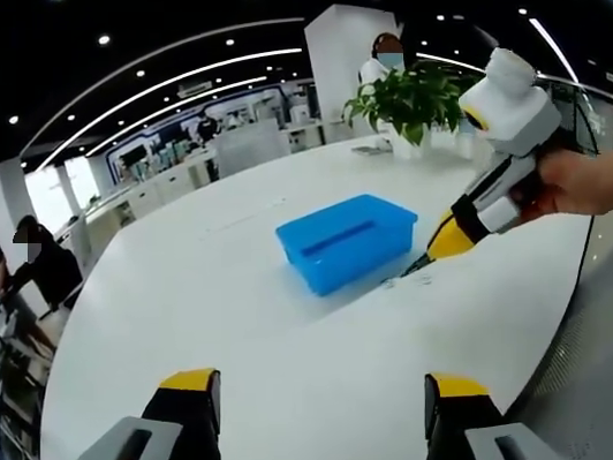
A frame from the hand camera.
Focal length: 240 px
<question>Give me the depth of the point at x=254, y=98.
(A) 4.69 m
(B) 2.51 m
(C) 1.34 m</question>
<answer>(A) 4.69 m</answer>
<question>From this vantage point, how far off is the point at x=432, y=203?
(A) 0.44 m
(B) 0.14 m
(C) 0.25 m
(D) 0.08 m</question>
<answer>(A) 0.44 m</answer>
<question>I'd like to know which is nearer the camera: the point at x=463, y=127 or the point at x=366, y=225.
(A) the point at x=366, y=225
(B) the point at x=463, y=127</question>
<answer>(A) the point at x=366, y=225</answer>
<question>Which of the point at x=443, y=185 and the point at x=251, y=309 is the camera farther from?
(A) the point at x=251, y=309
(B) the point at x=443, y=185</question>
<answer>(B) the point at x=443, y=185</answer>
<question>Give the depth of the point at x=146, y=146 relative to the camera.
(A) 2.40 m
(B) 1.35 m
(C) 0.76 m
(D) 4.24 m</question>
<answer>(D) 4.24 m</answer>
